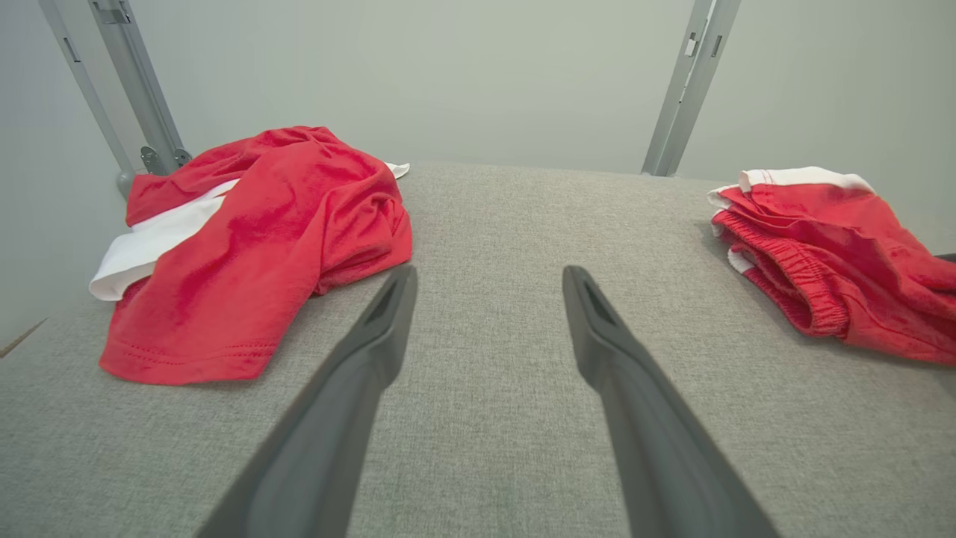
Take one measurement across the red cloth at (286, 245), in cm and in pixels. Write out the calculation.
True size ≈ 19.7 cm
Endpoints: (120, 301), (402, 207)
Apparent size = √((402 - 120)² + (301 - 207)²) = 297 px
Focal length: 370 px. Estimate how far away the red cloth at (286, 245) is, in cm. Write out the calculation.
Distance = focal length · true size / apparent size = 370 · 19.7 / 297 = 24.5 cm
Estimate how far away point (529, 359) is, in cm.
20.8
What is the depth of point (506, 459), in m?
0.169
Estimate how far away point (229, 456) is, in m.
0.165
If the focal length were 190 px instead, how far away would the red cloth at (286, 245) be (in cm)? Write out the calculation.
Distance = focal length · true size / apparent size = 190 · 19.7 / 297 = 12.6 cm
